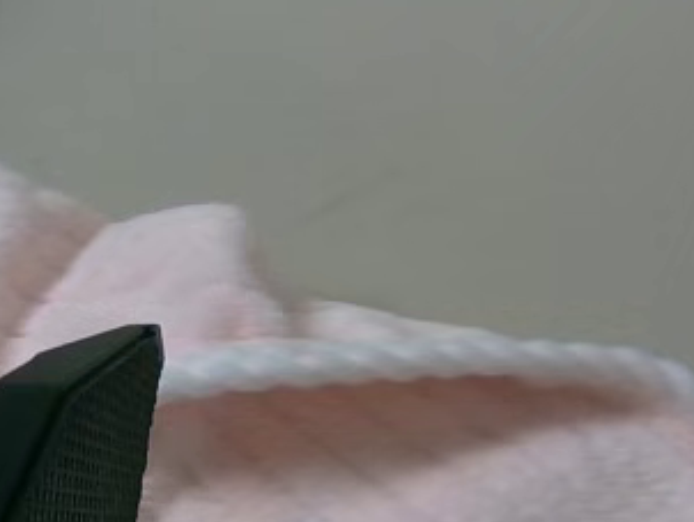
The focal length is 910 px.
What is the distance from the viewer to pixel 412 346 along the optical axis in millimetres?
181

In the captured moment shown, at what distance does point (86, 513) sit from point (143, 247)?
132 millimetres

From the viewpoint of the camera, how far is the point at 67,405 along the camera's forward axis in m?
0.07

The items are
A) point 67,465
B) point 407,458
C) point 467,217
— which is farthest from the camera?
point 467,217

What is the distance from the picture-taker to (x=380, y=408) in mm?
181

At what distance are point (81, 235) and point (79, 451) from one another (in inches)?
6.00

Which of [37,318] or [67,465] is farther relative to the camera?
[37,318]

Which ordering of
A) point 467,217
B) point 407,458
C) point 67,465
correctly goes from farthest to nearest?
1. point 467,217
2. point 407,458
3. point 67,465

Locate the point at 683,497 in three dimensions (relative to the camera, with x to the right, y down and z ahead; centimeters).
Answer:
(6.4, 4.5, 17.1)

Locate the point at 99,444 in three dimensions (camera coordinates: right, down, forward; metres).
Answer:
(-0.023, 0.017, 0.083)

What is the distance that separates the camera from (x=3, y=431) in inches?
2.80

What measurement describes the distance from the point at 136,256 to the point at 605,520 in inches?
4.48

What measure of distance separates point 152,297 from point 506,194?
0.350ft

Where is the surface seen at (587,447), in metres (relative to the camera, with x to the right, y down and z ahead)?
(0.047, 0.037, 0.178)

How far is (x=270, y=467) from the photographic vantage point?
0.571ft

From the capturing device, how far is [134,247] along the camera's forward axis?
207 mm

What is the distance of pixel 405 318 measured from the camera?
0.20 metres

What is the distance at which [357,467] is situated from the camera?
6.86 inches

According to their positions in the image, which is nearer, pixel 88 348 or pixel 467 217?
pixel 88 348

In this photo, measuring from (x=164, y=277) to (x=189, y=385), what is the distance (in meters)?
0.03

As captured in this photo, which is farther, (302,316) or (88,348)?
(302,316)

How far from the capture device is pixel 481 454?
0.579ft

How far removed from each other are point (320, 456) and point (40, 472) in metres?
0.11
